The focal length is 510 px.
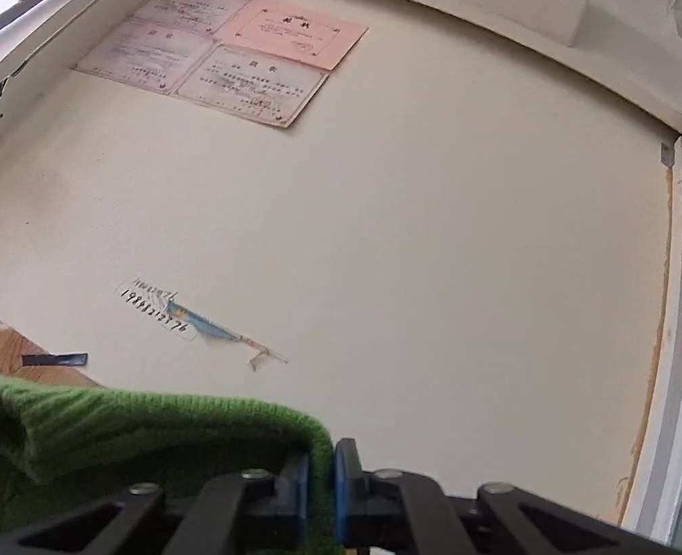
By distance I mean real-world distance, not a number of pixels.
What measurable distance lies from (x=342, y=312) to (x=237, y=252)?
0.156 metres

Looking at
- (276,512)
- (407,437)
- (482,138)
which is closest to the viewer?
(276,512)

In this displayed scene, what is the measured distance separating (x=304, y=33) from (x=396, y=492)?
2.959 ft

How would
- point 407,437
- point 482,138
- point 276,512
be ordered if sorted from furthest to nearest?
point 482,138, point 407,437, point 276,512

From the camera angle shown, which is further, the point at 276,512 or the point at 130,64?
the point at 130,64

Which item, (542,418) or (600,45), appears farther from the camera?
(600,45)

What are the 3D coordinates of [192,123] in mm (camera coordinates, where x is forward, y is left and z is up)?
(737, 227, 243)

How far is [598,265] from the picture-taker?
0.641 meters

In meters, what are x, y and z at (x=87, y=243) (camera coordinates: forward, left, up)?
(0.640, 0.350, 0.056)

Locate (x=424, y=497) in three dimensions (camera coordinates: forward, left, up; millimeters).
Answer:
(86, -16, -40)

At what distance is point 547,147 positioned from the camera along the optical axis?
735 millimetres

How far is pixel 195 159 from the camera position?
2.308 ft

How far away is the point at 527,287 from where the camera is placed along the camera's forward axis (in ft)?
2.032

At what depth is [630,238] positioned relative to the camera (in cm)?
66.7

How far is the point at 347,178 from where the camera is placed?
0.688 metres

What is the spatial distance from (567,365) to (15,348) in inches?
28.07

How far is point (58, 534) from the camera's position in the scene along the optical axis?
0.065m

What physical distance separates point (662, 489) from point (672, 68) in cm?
83.6

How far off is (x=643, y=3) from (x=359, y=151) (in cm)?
92.8

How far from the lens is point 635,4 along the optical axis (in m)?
0.949

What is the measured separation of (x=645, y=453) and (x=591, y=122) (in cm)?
55.1

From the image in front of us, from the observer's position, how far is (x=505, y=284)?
2.033 feet
